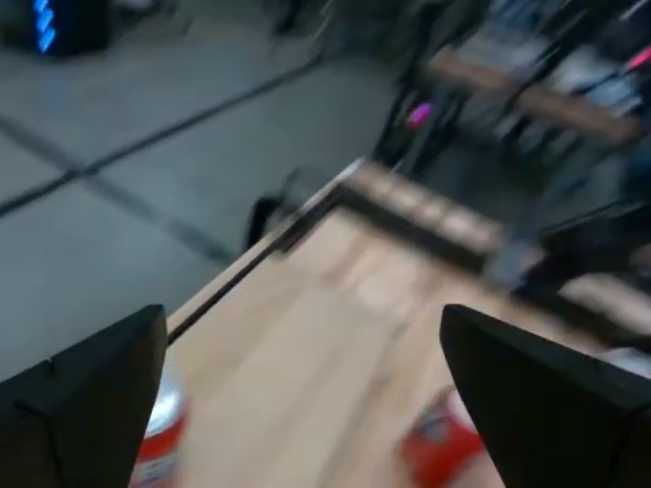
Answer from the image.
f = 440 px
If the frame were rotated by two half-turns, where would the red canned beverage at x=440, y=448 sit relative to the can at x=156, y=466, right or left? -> Right
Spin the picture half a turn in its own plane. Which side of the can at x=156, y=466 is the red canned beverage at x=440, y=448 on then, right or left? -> Left
